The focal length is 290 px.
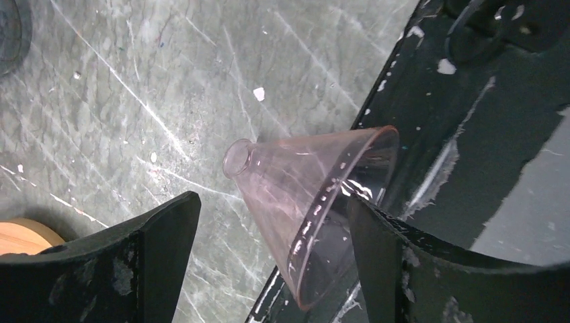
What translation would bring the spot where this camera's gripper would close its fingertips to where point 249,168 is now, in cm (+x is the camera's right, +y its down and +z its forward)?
(-2.1, -1.3, 7.6)

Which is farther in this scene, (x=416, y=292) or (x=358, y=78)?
(x=358, y=78)

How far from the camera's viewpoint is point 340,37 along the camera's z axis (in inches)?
8.00

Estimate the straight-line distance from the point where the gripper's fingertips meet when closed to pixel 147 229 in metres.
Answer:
0.068

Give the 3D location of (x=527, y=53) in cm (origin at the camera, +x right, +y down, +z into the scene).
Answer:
(15.4, -7.0, 18.2)

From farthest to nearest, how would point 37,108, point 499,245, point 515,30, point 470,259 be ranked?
point 37,108 → point 499,245 → point 515,30 → point 470,259

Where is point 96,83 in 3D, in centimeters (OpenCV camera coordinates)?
(-15.9, -6.7, 24.3)

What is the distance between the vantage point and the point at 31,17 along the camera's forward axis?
0.793ft

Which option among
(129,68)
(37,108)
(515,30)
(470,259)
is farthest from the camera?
(37,108)

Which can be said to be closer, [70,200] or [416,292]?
[416,292]

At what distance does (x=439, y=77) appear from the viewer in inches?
7.72

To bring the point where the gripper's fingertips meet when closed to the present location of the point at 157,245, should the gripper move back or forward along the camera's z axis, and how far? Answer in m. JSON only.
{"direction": "back", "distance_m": 0.051}

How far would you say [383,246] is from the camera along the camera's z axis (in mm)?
94

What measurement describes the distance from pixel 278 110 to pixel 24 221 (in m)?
0.251

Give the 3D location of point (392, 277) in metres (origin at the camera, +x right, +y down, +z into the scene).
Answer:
(0.032, 0.034, 0.086)

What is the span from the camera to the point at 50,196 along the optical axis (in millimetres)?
273

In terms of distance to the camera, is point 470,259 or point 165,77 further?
point 165,77

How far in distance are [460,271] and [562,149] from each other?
20.5 centimetres

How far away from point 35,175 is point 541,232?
0.423 meters

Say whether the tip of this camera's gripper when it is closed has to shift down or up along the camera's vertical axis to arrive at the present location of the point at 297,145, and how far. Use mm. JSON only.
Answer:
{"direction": "up", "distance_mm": 31}

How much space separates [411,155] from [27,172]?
34.1 centimetres

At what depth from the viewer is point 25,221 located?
25.9cm

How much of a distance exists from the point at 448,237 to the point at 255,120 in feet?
0.553

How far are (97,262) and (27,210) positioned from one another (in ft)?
0.982

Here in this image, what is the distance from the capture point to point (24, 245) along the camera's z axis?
0.839 feet

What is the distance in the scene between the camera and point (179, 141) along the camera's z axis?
9.42 inches

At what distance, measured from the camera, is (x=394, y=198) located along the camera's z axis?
0.216 metres
